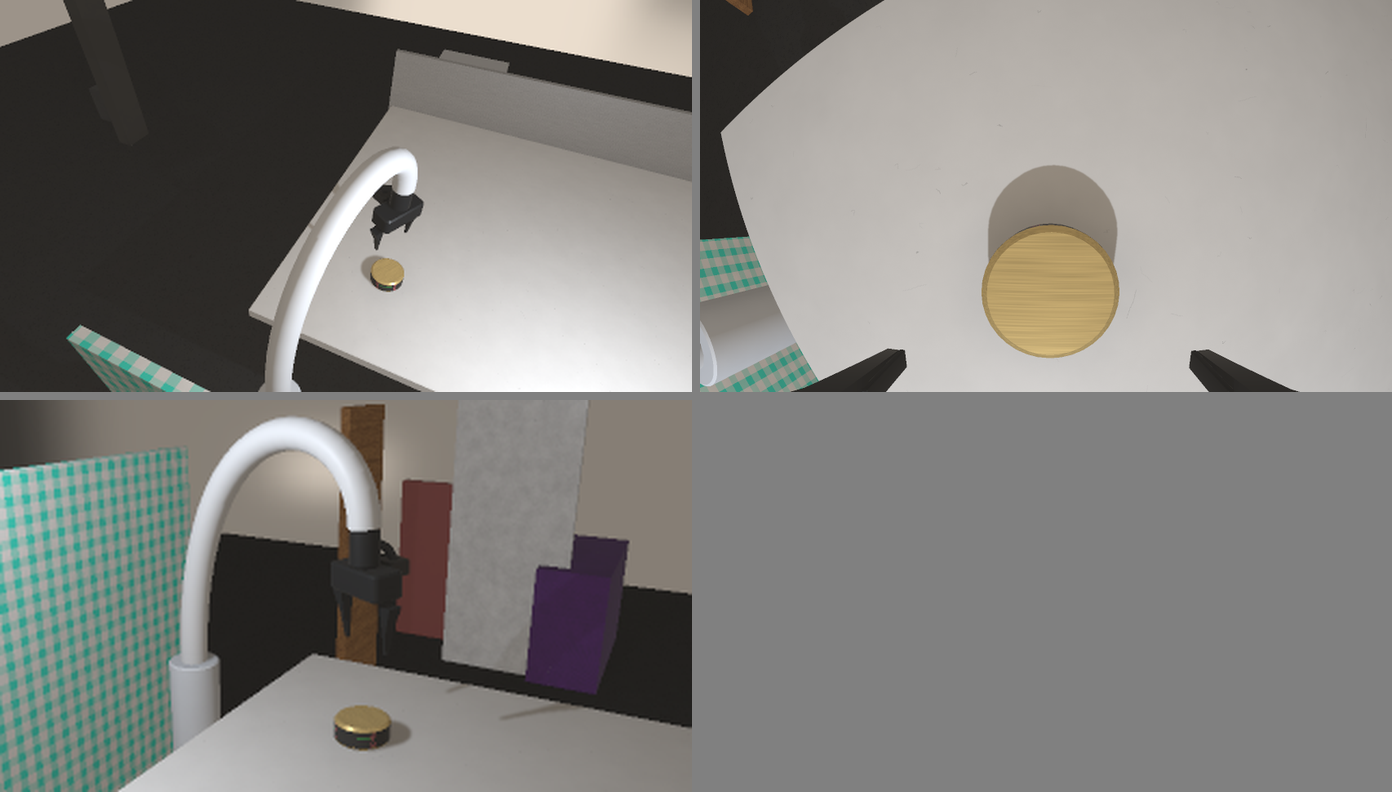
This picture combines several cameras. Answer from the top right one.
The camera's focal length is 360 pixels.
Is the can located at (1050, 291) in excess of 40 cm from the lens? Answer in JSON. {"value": false}
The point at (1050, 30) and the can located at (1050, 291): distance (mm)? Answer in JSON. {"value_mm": 187}
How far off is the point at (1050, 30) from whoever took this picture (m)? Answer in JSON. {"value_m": 0.250}
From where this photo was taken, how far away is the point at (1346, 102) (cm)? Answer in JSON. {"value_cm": 25.0}
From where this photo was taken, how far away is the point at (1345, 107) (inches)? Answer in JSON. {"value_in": 9.8}
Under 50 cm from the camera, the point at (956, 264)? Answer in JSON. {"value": true}
